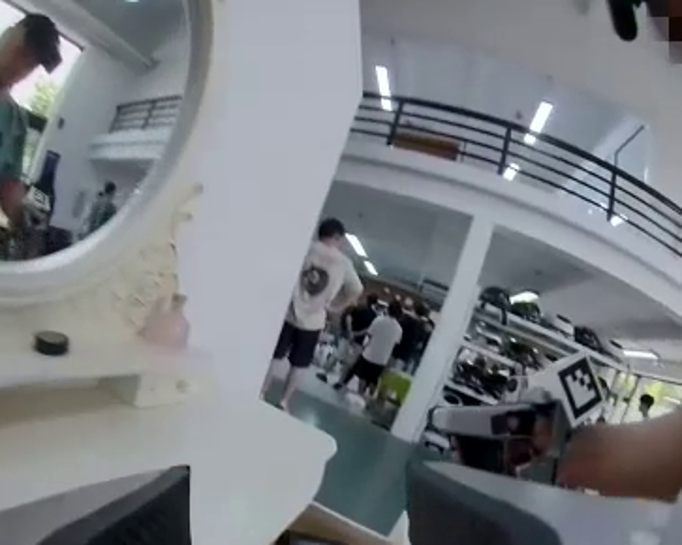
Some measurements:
The direct distance between the surface at (237, 134) and the surface at (72, 358) works out to five hundred sixty-one millimetres.
The direct distance between the surface at (128, 286) and the surface at (310, 128) works out to seven hundred eighty-six millimetres.
The direct distance between the surface at (404, 335) and the surface at (87, 453) works out to three thousand nine hundred forty-four millimetres.
Seen from the camera, the surface at (310, 128) lies at a depth of nine hundred fifty-three millimetres.
The surface at (404, 335) lies at roughly three thousand nine hundred sixteen millimetres from the camera.
